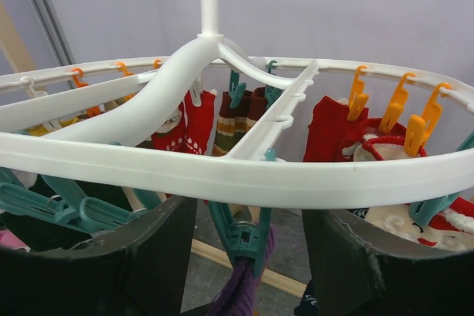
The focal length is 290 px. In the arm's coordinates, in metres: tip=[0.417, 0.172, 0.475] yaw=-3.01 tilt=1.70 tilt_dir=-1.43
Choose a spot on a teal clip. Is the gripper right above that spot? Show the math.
Teal clip: at (243, 236)
Spot straight below the gripper: (248, 190)
Error right in the picture ≈ -0.001 m
Error up in the picture ≈ -0.013 m
Picture right, in the arm's axes = (cos(yaw), sin(yaw)) = (cos(-3.01), sin(-3.01)) = (-0.991, -0.131)
Picture up, in the arm's axes = (-sin(yaw), cos(yaw)) = (0.131, -0.991)
Move = error right × picture right + error up × picture up = -0.001 × (-0.991, -0.131) + (-0.013) × (0.131, -0.991) = (-0.001, 0.013) m
Target = tip + move = (0.417, 0.172) + (-0.001, 0.013) = (0.416, 0.185) m
Length of the move = √((-0.001)² + 0.013²) = 0.013 m
Lined up (within 0.02 m)? 0.013 < 0.02, so yes
